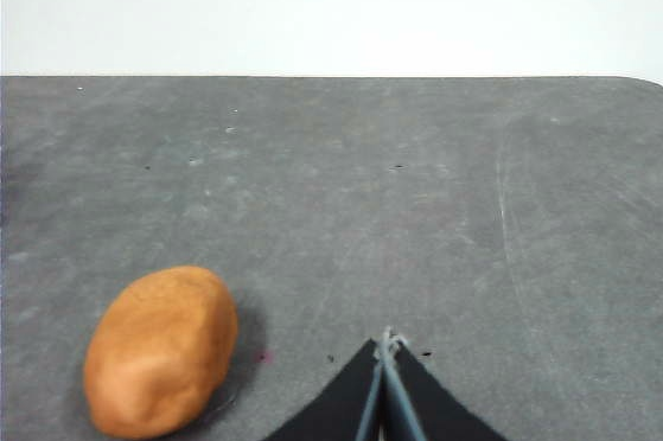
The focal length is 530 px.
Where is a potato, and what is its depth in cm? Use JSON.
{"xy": [160, 350], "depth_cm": 22.7}
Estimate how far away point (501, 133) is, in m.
0.572
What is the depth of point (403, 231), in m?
0.404
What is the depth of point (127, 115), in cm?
58.7
